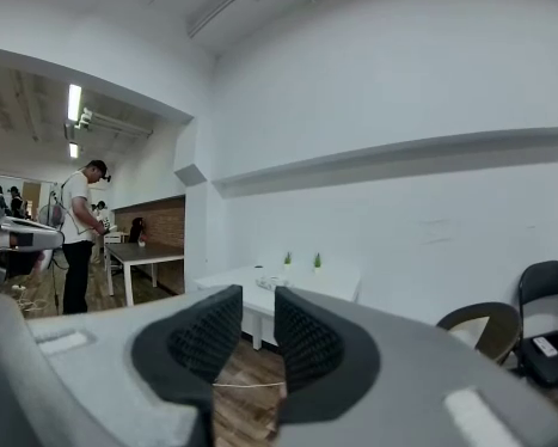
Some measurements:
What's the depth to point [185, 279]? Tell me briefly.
In camera coordinates, point [185, 279] has a depth of 70.0 inches.
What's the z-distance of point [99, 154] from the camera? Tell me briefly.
Point [99, 154] appears at a camera distance of 154.9 inches.
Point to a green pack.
This image doesn't seem to have a green pack in it.
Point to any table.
[336, 281]
